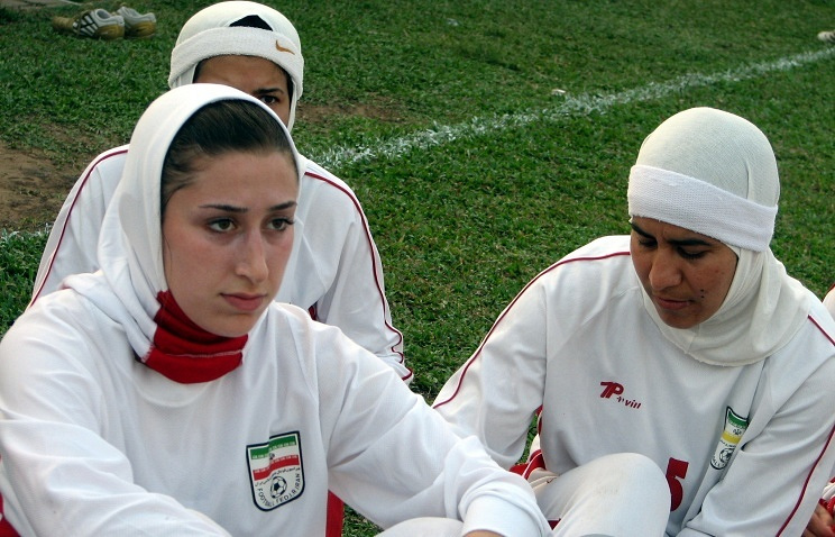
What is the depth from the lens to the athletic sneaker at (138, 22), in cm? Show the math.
Edge pixels: (117, 13), (154, 13)
Real span across the view ≈ 26.1 cm
Span in the image = 154 − 117 = 37 px
Focal length ≈ 1120 px
Depth = focal length × real span ÷ span in the image = 1120 × 26.1 ÷ 37 = 790.1 cm
